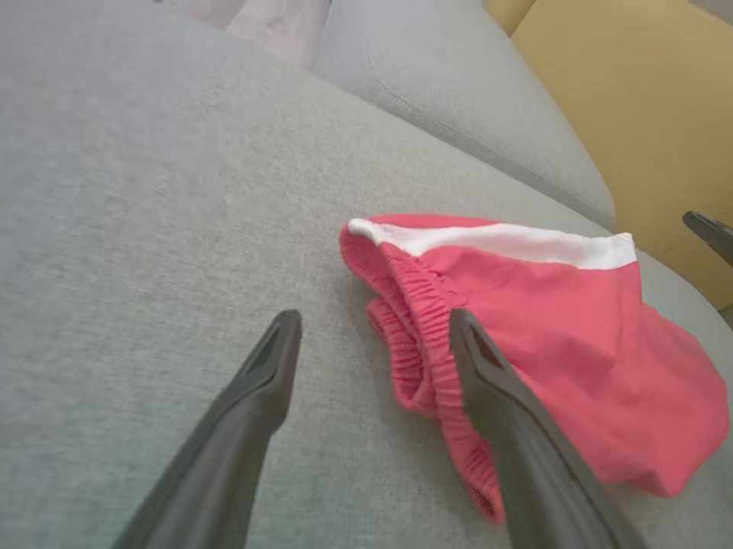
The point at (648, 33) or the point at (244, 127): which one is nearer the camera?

The point at (244, 127)

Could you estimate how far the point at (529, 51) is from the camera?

123.2 centimetres

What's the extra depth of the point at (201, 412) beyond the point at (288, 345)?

3.2 centimetres

